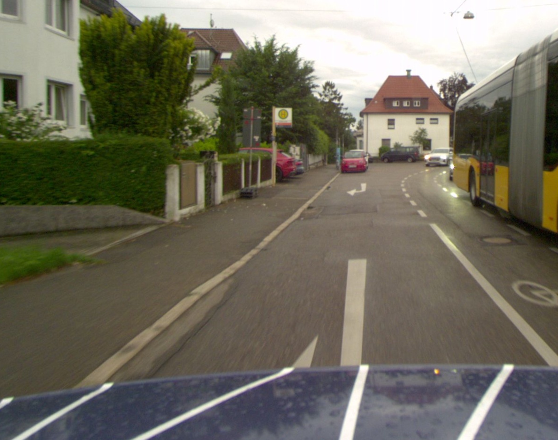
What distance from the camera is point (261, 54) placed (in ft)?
98.3

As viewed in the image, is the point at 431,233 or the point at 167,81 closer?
the point at 431,233

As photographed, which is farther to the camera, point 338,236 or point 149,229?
point 149,229

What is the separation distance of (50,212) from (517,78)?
9841 millimetres

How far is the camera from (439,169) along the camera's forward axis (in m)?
29.6

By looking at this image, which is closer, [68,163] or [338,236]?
[338,236]

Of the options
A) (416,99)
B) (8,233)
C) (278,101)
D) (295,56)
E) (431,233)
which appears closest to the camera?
(431,233)

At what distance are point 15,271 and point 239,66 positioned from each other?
2739cm

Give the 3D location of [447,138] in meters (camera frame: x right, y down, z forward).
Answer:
(23.37, -11.00, 55.16)

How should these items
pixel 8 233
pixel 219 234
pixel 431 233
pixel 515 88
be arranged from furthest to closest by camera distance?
pixel 8 233
pixel 219 234
pixel 431 233
pixel 515 88

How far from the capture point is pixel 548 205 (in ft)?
17.9

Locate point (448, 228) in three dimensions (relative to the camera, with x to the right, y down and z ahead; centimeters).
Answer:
(352, 21, 845)

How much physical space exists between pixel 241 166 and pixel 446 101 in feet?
181

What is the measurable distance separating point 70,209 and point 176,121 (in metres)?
3.11

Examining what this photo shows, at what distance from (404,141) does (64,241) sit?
52.6 metres

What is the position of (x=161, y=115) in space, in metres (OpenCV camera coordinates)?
(-2.59, -2.45, 10.31)

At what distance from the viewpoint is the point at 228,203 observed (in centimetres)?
1354

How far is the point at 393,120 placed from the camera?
5611cm

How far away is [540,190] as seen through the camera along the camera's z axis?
224 inches

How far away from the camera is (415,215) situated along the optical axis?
10.2m

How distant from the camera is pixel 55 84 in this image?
1526cm

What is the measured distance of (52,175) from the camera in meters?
10.1

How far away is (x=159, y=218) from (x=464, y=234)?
6.45 m
